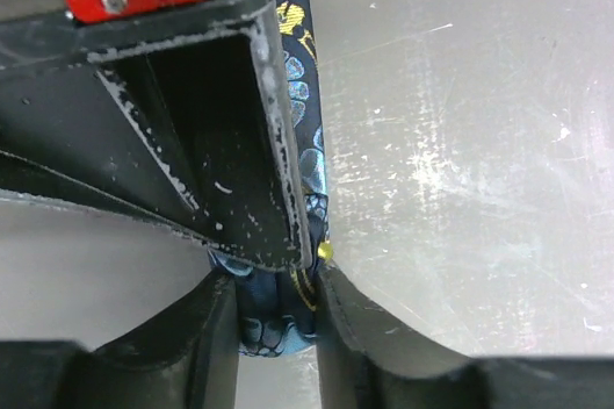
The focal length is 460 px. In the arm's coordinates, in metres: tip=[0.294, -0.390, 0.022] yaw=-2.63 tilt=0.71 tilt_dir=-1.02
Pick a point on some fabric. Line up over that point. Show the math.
Fabric: pixel (276, 305)
Spot straight below the gripper: (276, 265)
Error right in the image ≈ 0.000 m
Error up in the image ≈ -0.006 m
Image right, in the arm's axes = (cos(yaw), sin(yaw)) = (cos(-2.63), sin(-2.63)) = (-0.872, -0.490)
Image up, in the arm's axes = (-sin(yaw), cos(yaw)) = (0.490, -0.872)
Move = error right · image right + error up · image up = 0.000 · (-0.872, -0.490) + (-0.006) · (0.490, -0.872) = (-0.003, 0.005) m
Goal = tip + move = (0.294, -0.390) + (-0.003, 0.005) = (0.291, -0.385) m
Length of the move = √((-0.003)² + 0.005²) = 0.006 m
Lined up to begin with (within 0.02 m)? 0.006 < 0.02, so yes
